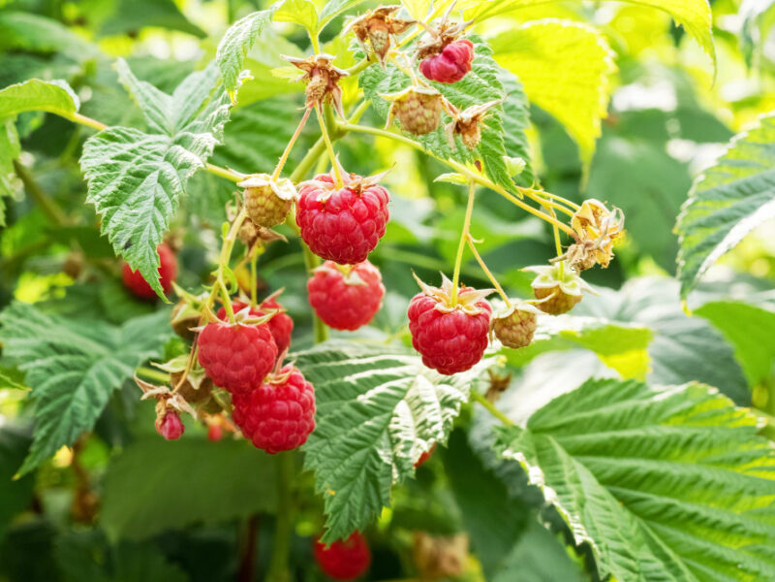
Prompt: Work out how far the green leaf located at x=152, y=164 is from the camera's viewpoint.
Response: 26.9 cm

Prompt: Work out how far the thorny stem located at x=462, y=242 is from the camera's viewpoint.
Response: 27.5 cm

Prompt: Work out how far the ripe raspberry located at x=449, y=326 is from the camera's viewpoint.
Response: 27.0 cm

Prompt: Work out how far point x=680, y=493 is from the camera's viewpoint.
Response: 31.1 cm

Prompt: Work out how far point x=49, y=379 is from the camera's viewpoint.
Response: 32.7 cm

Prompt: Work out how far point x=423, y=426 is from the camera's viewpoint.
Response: 29.9 cm

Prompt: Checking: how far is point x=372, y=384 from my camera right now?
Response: 31.5 cm

